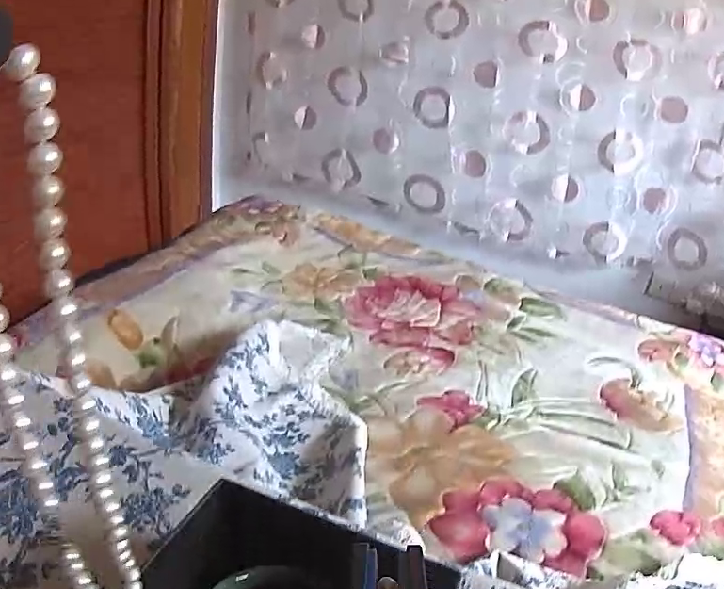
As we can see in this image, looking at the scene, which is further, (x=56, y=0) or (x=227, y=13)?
(x=227, y=13)

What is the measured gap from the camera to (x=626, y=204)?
1803 millimetres

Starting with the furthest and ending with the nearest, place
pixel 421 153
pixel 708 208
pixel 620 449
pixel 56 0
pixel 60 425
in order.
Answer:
pixel 421 153 > pixel 708 208 > pixel 56 0 > pixel 620 449 > pixel 60 425

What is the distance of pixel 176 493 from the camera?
329 millimetres

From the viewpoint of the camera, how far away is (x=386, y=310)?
1.146m

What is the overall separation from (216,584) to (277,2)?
2.145m

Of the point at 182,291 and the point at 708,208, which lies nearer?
the point at 182,291

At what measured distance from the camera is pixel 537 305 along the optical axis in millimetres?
1212

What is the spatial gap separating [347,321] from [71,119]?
698 millimetres

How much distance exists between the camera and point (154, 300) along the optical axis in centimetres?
100.9

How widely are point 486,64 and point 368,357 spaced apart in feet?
4.183

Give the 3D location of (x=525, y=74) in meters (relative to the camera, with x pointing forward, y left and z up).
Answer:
(1.774, -0.519, 0.745)

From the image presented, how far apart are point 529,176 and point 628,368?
1032mm

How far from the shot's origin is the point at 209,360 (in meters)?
0.934

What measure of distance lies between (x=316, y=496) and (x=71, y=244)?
805mm

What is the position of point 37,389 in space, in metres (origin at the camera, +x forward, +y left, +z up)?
(0.408, 0.260, -0.063)

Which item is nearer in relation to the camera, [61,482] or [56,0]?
[61,482]

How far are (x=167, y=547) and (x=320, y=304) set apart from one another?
0.921m

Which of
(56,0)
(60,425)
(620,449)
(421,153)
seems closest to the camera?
(60,425)

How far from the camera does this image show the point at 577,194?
1864 millimetres

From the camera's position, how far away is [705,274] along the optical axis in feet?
5.699

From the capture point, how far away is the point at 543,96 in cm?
178.0

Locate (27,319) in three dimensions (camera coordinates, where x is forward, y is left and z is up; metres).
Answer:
(0.892, 0.579, -0.017)
